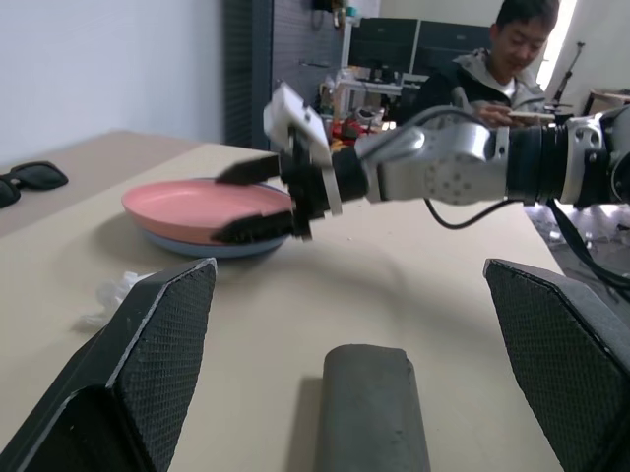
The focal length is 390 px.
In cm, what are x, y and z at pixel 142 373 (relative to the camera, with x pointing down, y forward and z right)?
(2.2, 6.3, -2.8)

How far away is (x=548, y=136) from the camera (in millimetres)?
306

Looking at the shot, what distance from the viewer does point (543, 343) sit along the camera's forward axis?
0.250 ft

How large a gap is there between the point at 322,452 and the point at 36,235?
0.387m

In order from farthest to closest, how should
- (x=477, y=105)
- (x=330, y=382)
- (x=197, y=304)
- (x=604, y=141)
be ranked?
(x=477, y=105) → (x=604, y=141) → (x=330, y=382) → (x=197, y=304)

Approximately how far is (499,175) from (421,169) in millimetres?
62

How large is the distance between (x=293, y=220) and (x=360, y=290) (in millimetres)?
94

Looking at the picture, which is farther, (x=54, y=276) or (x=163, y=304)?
(x=54, y=276)

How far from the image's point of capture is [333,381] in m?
0.237

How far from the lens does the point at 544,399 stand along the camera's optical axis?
0.076 metres

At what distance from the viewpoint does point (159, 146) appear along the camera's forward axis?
76.2cm

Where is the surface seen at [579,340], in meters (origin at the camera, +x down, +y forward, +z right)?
(0.018, 0.066, 0.045)

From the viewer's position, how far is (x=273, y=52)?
1.108m

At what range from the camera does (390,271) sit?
1.355 feet

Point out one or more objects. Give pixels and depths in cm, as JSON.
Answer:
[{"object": "person", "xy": [504, 54], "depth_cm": 108.6}]

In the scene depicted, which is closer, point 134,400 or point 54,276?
point 134,400

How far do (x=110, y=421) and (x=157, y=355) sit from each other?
0.041 feet

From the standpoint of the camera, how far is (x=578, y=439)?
0.216 ft
